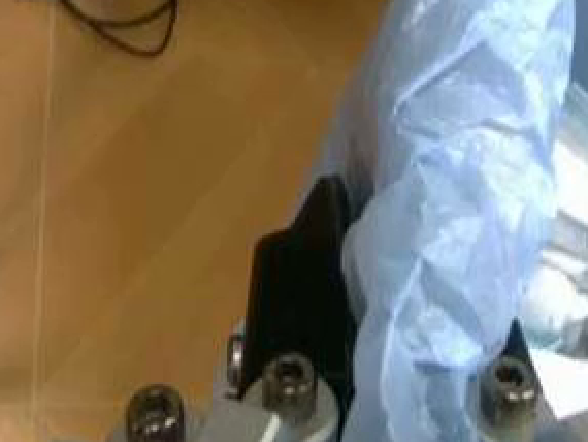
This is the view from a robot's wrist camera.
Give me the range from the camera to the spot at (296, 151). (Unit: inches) Roughly 39.8 in from the viewpoint.
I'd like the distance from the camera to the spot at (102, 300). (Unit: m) Maybe 0.851 m.
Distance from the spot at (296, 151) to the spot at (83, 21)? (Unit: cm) Somewhere around 33.5 cm.
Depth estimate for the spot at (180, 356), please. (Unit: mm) The spot at (180, 356) sits about 862 mm away.
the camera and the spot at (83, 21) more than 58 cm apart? Yes.
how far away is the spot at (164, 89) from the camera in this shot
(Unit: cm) 96.8 cm, roughly.
